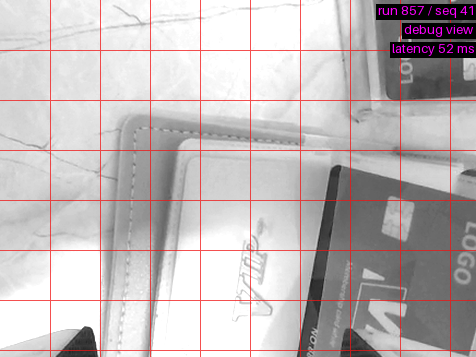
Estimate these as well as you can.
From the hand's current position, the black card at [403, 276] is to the right.
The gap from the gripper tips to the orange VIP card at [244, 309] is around 1.6 inches.
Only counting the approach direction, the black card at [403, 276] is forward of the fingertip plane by 1.1 inches.
